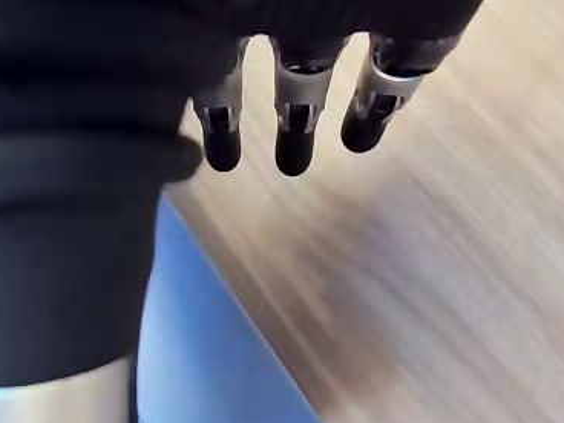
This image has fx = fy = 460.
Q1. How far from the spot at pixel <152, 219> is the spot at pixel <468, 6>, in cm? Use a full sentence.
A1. In the real scene, the spot at pixel <468, 6> and the spot at pixel <152, 219> are separated by 5.8 cm, point to point.

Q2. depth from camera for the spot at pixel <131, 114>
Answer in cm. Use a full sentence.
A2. The distance between the lens and the spot at pixel <131, 114> is 4.9 cm.

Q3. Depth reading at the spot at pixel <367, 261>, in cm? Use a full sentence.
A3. Looking through the camera, the spot at pixel <367, 261> is about 21.0 cm away.

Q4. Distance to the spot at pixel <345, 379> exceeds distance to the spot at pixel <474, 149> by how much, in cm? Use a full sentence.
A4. The depth of the spot at pixel <345, 379> exceeds that of the spot at pixel <474, 149> by 8.8 cm.

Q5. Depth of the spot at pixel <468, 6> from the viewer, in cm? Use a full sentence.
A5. The distance from the camera to the spot at pixel <468, 6> is 7.9 cm.

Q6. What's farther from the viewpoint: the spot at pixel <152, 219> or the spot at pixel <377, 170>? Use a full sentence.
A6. Between the spot at pixel <377, 170> and the spot at pixel <152, 219>, the one that lies farther from the camera is the spot at pixel <377, 170>.

